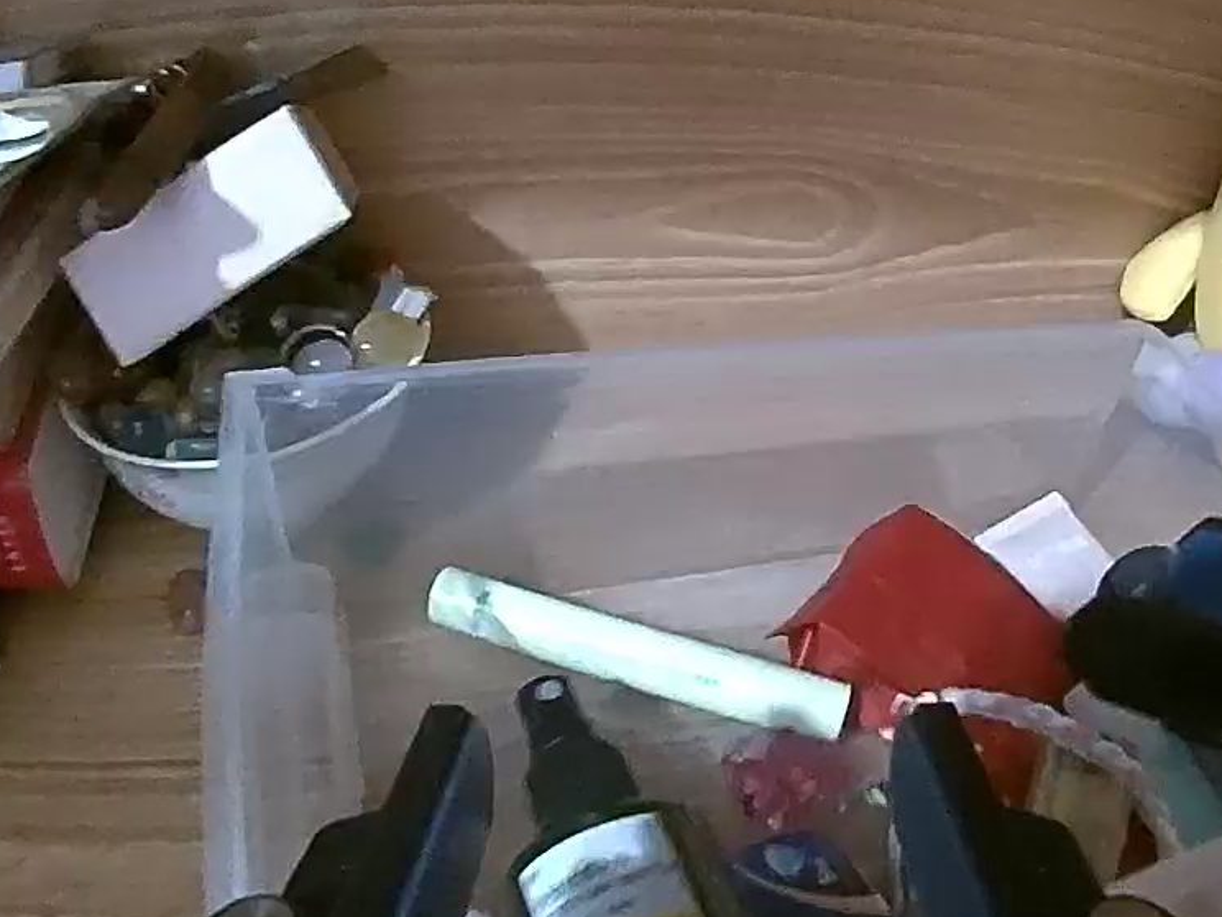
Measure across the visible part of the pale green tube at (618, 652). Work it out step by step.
True size ≈ 10.6 cm
Edges: (428, 597), (846, 718)
Size in pixels = √((846 − 428)² + (718 − 597)²) = 435 px
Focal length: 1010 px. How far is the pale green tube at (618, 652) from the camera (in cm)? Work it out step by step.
Distance = focal length × true size ÷ size in pixels = 1010 × 10.6 ÷ 435 = 24.6 cm
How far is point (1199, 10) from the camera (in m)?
0.32
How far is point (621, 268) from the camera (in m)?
0.34
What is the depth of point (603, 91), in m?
0.30
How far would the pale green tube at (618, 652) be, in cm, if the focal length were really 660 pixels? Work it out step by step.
Distance = focal length × true size ÷ size in pixels = 660 × 10.6 ÷ 435 = 16.1 cm
